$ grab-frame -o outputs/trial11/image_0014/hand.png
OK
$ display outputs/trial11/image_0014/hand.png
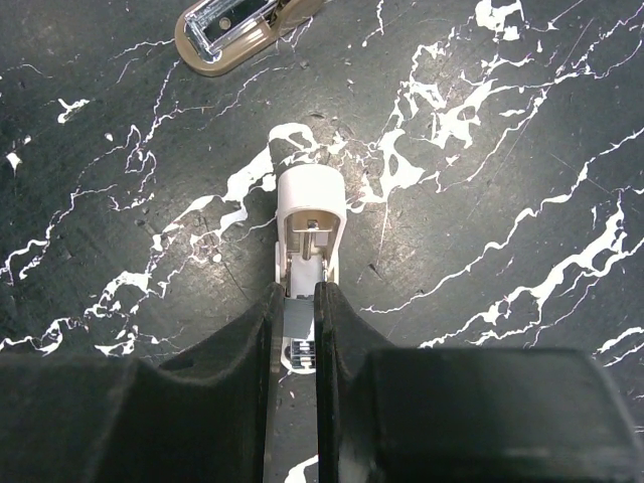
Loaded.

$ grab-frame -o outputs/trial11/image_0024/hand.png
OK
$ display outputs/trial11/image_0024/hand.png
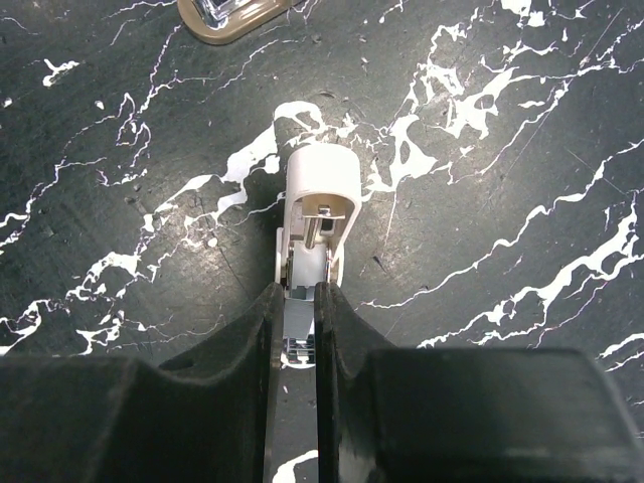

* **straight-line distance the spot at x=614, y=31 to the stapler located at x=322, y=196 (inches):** 6.7
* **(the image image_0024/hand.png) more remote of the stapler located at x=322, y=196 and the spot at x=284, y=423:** spot at x=284, y=423
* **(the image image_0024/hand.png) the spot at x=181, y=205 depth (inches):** 6.8
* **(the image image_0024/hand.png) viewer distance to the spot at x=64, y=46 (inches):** 6.1
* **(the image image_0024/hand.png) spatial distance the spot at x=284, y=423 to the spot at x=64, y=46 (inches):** 7.5
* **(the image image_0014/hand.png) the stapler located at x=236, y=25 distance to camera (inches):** 6.2
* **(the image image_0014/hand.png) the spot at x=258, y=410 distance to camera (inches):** 2.7
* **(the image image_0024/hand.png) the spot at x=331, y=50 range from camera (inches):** 6.6
